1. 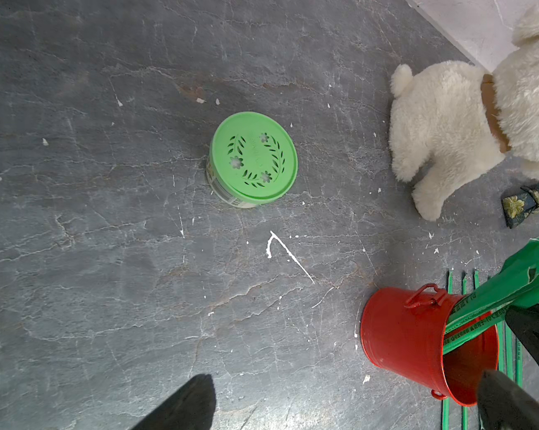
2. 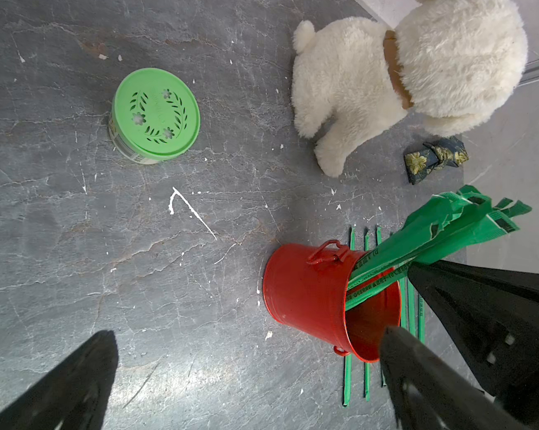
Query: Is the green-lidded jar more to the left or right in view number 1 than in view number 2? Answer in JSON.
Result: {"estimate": "right"}
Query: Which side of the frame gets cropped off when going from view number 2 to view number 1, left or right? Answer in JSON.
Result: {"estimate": "right"}
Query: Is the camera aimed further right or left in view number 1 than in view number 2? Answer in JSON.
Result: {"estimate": "left"}
